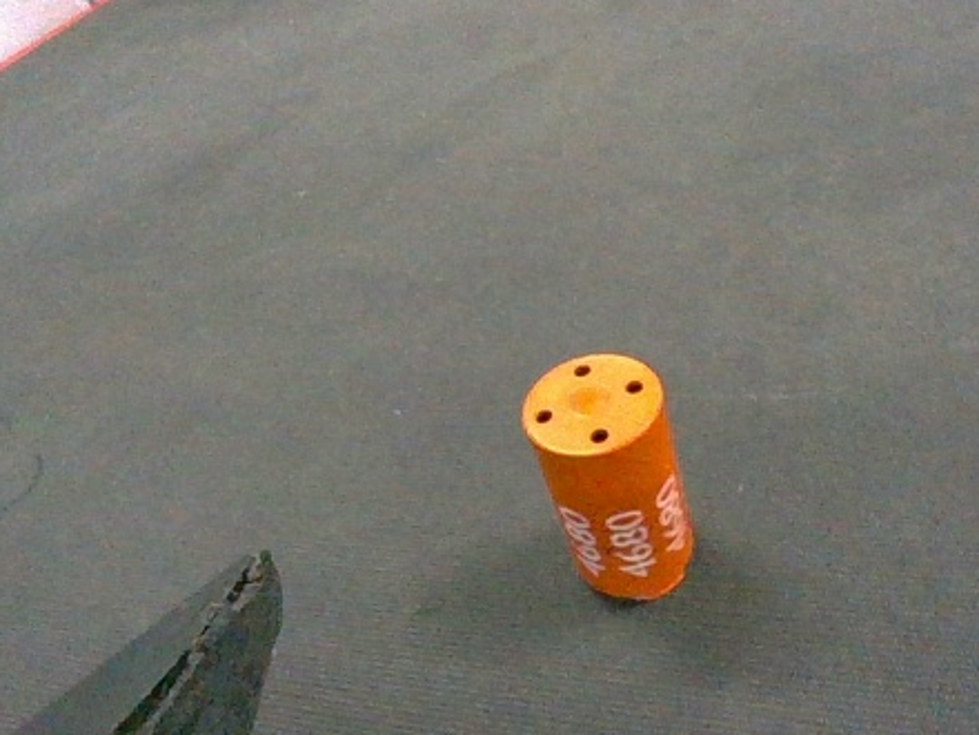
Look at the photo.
gripper tip distance to the orange cap ... 174 mm
